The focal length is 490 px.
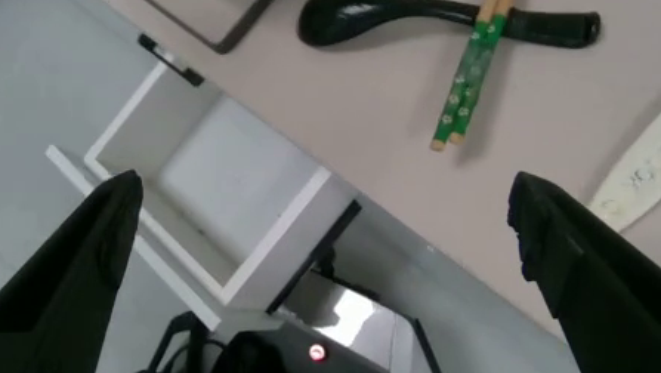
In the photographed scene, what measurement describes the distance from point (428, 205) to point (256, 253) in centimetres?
36.4

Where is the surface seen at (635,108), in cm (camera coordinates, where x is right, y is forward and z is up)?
(15.3, 25.6, 3.9)

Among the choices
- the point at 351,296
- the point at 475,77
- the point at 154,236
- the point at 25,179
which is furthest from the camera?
the point at 25,179

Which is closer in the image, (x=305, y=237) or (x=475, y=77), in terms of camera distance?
(x=475, y=77)

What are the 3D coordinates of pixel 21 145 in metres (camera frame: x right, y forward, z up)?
(-0.956, 1.421, 0.125)

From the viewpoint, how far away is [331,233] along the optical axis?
71.0 centimetres

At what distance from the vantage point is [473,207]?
263 mm

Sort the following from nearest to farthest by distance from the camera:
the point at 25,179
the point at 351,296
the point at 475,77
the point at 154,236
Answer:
1. the point at 475,77
2. the point at 154,236
3. the point at 351,296
4. the point at 25,179

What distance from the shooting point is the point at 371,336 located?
79.0 centimetres

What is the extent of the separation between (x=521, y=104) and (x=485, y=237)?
7.6 centimetres

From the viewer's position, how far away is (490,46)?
0.260 meters

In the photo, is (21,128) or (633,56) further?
(21,128)

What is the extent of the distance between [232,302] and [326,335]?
267mm

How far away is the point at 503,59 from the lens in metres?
0.279

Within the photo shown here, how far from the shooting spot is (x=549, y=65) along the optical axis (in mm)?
273

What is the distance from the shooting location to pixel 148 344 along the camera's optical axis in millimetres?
1242

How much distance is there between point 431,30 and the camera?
0.967 ft

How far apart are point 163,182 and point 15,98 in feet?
3.220

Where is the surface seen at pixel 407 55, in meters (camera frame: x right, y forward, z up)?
(0.045, 0.294, 0.078)

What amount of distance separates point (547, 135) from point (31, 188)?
1.522 meters

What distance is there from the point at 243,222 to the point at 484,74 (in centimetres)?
55.8

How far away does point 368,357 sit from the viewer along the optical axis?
788 millimetres

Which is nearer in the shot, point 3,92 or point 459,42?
point 459,42
